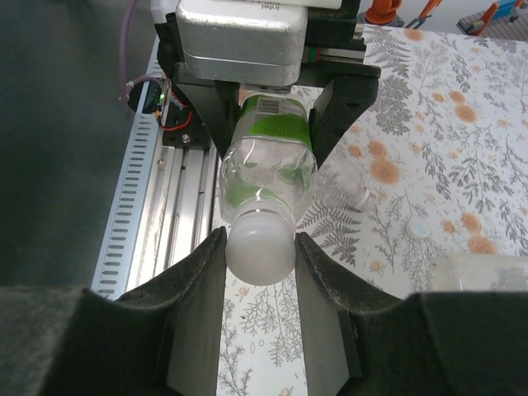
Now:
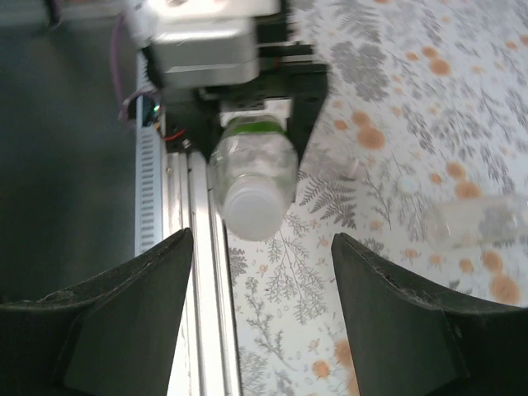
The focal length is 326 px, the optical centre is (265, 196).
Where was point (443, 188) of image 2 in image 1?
[455, 239]
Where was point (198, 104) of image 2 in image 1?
moved
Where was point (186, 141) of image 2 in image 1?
[186, 136]
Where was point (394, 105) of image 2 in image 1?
[414, 141]
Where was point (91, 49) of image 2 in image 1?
[108, 25]
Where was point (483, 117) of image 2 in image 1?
[506, 172]
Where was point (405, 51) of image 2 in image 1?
[432, 91]
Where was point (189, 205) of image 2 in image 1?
[174, 205]
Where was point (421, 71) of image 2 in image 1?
[446, 113]
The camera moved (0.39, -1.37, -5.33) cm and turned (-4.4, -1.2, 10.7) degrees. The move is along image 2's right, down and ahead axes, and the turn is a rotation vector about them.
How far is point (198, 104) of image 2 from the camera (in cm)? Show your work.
Match in image 1: it moved, so can't triangulate
Estimated depth: about 19.6 cm
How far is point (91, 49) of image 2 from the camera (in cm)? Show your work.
Match in image 1: (108, 25)
Lens distortion: small
With the camera's turn undone = (108, 25) rotated by (4.4, 1.2, -10.7) degrees = (78, 27)
Parallax in y = 27 - 49 = -22 px
Pixels from centre = 27 - 196 = -169 px
Depth = (focal length * move down - pixels from centre * move ahead) / parallax = (326 * (-1.37) - (-169) * (-5.33)) / (-22) = (-446.62 - 900.77) / (-22) = -1347.39 / (-22) = 61.2 cm
